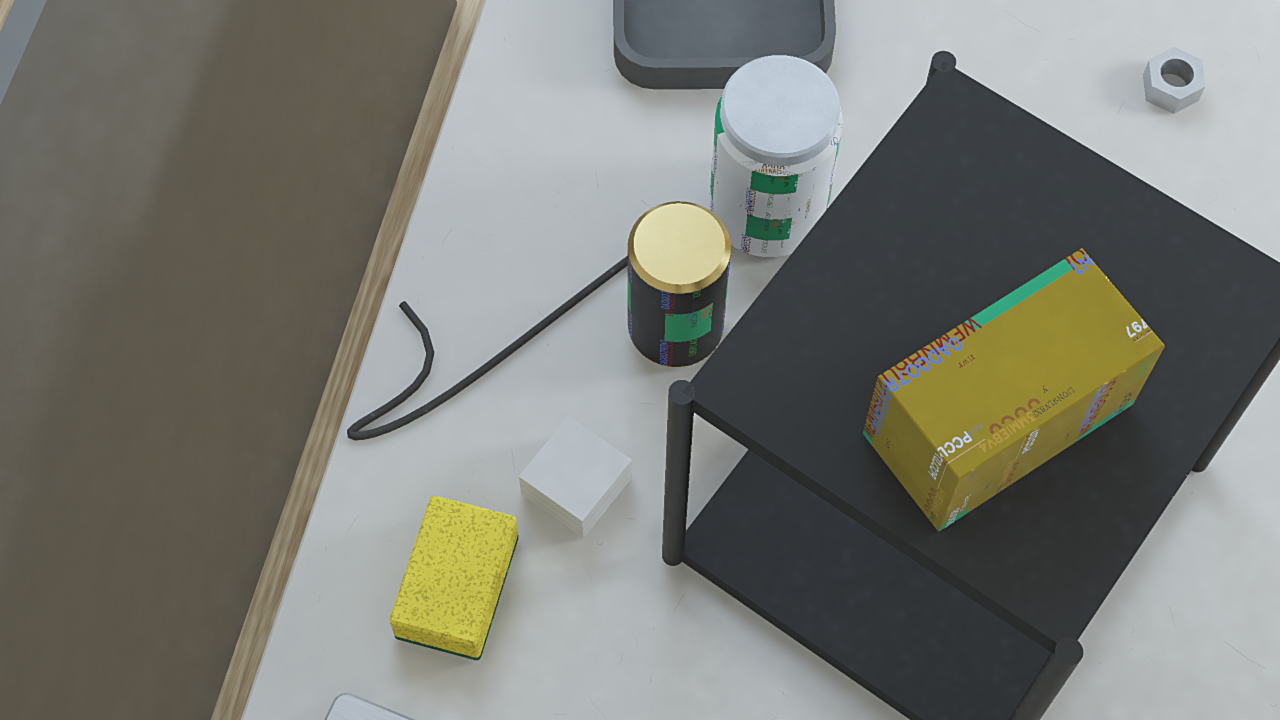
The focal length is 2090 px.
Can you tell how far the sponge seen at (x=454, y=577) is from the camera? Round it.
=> approx. 1.3 metres
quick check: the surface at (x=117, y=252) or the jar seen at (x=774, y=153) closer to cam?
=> the jar seen at (x=774, y=153)
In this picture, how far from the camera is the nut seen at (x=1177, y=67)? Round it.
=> approx. 1.5 metres
